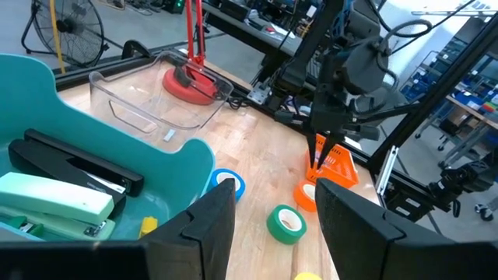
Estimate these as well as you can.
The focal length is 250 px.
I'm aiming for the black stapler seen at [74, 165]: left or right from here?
left
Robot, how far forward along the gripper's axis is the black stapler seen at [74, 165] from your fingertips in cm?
19.0
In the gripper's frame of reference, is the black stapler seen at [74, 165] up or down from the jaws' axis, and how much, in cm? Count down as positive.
8.0
